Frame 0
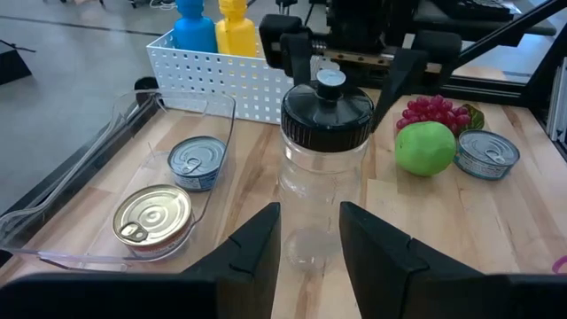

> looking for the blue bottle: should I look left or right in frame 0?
left
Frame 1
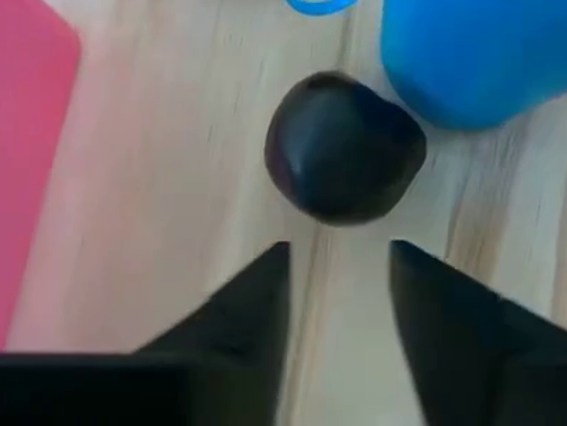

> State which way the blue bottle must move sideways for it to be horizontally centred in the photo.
left
